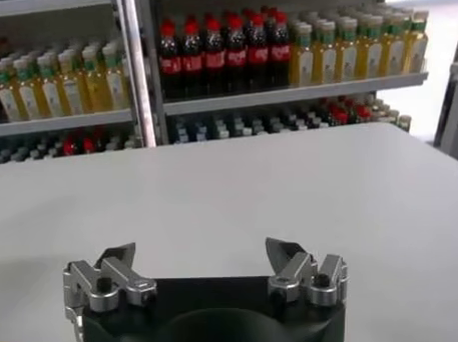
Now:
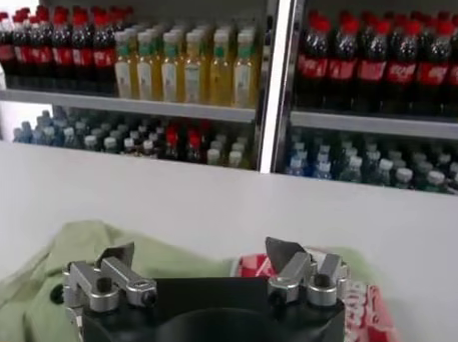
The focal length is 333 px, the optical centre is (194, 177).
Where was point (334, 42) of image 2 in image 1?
[181, 42]
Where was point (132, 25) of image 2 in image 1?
[9, 54]
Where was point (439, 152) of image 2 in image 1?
[289, 113]
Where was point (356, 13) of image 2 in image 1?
[199, 16]
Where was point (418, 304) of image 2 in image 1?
[199, 199]
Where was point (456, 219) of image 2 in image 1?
[242, 149]
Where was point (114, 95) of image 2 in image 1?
[4, 121]
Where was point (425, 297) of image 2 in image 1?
[205, 194]
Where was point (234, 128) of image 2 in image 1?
[124, 129]
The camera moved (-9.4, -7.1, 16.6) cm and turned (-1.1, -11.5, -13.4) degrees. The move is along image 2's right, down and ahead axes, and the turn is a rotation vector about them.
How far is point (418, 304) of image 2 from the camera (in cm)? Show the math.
In image 1: (199, 199)
Lens distortion: small
Without the rotation = (199, 199) rotated by (1.1, 11.5, 13.4) degrees = (262, 202)
Disparity in x = 262 - 418 = -156 px
Pixels from centre = 262 - 194 = 68 px
Depth = (focal length * move right - pixels from centre * move ahead) / disparity = (333 * (-9.4) - 68 * 16.6) / (-156) = (-3130.2 - 1128.8) / (-156) = -4259 / (-156) = 27.3 cm
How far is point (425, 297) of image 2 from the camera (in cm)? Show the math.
In image 1: (205, 194)
Lens distortion: small
Without the rotation = (205, 194) rotated by (1.1, 11.5, 13.4) degrees = (269, 198)
Disparity in x = 269 - 425 = -156 px
Pixels from centre = 269 - 194 = 75 px
Depth = (focal length * move right - pixels from centre * move ahead) / disparity = (333 * (-9.4) - 75 * 16.6) / (-156) = (-3130.2 - 1245) / (-156) = -4375.2 / (-156) = 28.0 cm
